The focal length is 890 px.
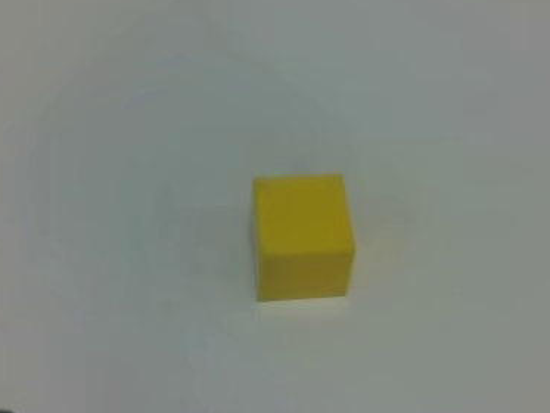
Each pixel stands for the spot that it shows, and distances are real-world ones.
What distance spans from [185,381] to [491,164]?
7.29 inches

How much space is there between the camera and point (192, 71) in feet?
1.511

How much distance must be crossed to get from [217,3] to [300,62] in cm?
6.1

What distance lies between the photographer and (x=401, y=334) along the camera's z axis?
37.6cm

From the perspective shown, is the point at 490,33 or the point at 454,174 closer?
the point at 454,174

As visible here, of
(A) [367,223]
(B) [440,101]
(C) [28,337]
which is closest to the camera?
(C) [28,337]

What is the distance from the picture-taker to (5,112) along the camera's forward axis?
436mm

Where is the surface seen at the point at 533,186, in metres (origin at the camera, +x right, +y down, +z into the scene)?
(0.124, -0.009, 0.429)

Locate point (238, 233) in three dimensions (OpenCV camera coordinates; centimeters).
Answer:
(-1.7, 1.2, 40.2)

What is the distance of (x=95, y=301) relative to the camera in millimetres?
377

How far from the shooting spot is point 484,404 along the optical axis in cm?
35.9

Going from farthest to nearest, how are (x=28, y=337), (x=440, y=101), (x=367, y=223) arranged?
(x=440, y=101) > (x=367, y=223) > (x=28, y=337)

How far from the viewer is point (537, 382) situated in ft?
1.203

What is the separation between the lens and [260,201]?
0.369m

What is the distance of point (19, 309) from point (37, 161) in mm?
79

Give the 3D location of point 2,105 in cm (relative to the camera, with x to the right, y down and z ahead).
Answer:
(-13.2, -4.9, 43.8)

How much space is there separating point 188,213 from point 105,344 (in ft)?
0.242

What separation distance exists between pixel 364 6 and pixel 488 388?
9.11 inches

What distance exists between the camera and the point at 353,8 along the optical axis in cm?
49.6

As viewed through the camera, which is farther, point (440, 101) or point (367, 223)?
point (440, 101)

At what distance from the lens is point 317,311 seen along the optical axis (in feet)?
1.248

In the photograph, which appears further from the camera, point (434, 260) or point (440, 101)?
point (440, 101)

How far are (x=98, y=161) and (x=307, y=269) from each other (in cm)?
12.1
